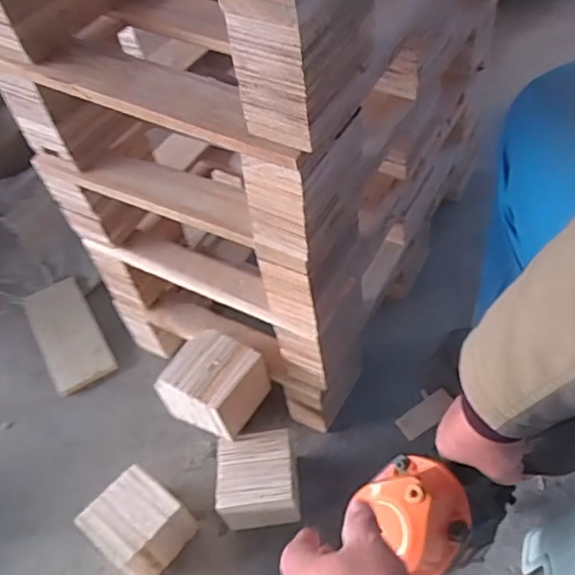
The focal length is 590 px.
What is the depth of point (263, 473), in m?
0.73
